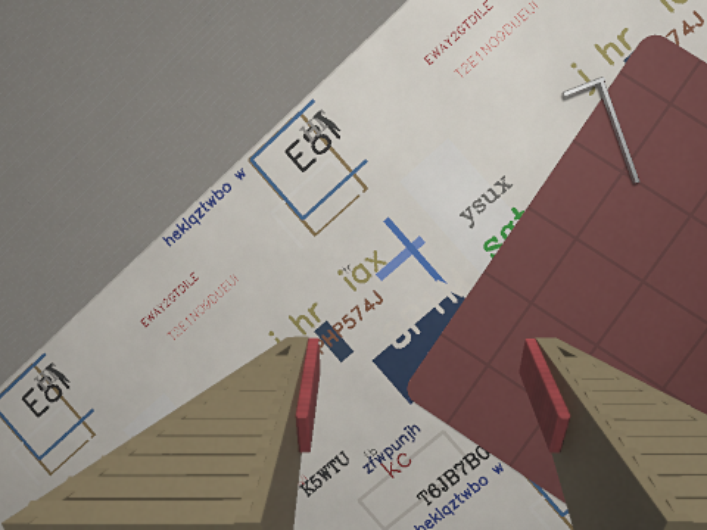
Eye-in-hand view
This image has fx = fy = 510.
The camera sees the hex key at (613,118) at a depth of 308 millimetres.
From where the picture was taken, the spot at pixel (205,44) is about 1206 millimetres away.
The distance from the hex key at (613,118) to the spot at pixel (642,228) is 71 millimetres.
